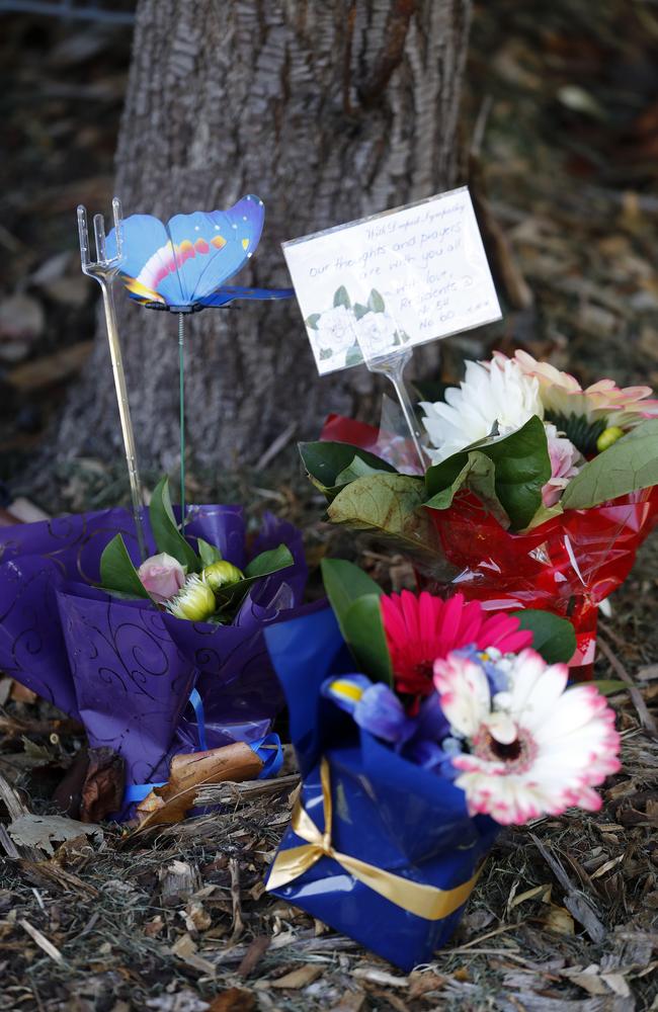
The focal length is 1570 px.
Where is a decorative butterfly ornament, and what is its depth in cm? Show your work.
Pixel: (191, 257)
Endpoints: (120, 267), (256, 245)
Size in pixels = sqrt((256 - 120)^2 + (267 - 245)^2) = 138 px
Real size ≈ 7.5 cm
Distance from the camera = focal length * real size / size in pixels = 1570 * 7.5 / 138 = 85.3 cm
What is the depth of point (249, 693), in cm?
86.6
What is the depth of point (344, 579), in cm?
77.0
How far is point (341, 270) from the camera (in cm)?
88.0
